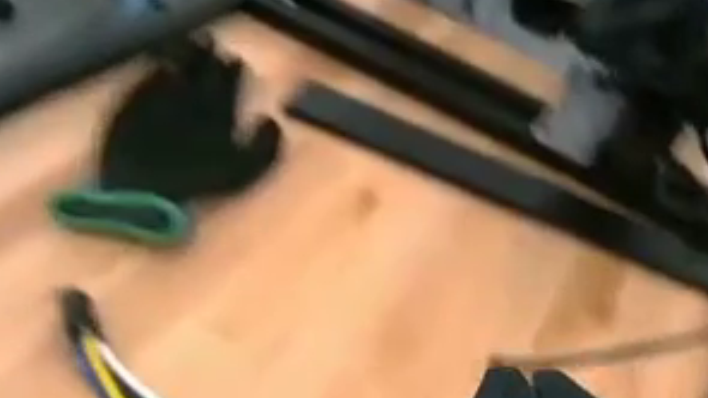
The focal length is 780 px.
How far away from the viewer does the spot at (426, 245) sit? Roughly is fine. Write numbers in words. fifty-three centimetres
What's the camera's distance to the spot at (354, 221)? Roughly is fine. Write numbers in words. fifty-four centimetres
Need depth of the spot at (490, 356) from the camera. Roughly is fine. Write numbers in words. forty-six centimetres
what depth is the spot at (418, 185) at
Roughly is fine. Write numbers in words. fifty-eight centimetres
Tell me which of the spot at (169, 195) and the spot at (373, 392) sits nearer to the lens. the spot at (373, 392)
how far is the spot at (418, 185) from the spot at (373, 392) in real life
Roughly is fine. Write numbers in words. twenty centimetres
